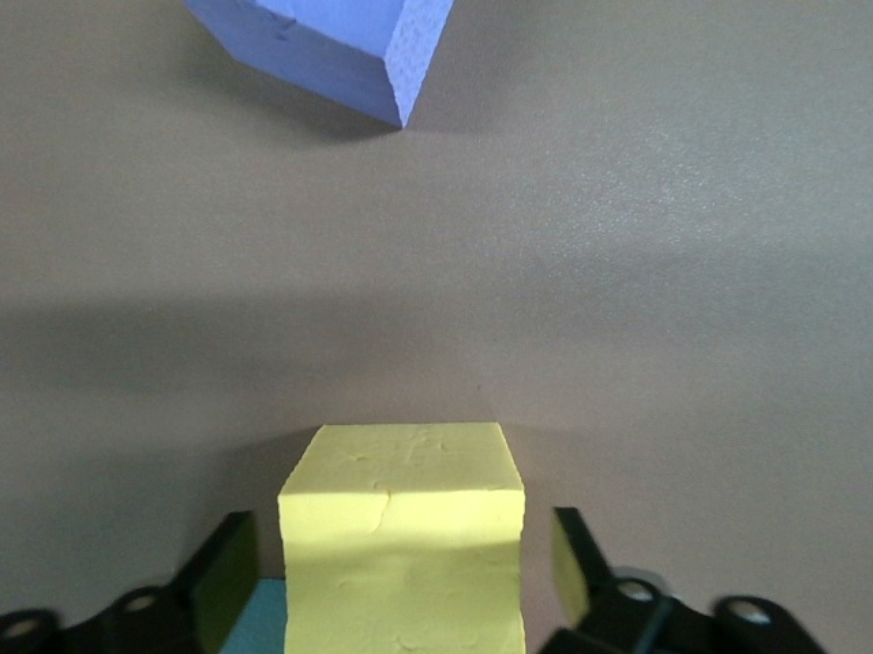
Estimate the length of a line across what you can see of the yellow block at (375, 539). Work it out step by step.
True size ≈ 5.8 cm
Endpoints: (283, 540), (519, 538)
Size in pixels = √((519 - 283)² + (540 - 538)²) = 236 px
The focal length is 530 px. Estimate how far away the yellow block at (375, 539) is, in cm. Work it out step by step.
Distance = focal length · true size / size in pixels = 530 · 5.8 / 236 = 13.0 cm
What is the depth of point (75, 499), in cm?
18.8
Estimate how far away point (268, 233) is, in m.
0.18
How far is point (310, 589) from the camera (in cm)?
12.9
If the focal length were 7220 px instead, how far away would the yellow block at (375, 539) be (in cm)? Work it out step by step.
Distance = focal length · true size / size in pixels = 7220 · 5.8 / 236 = 177.4 cm
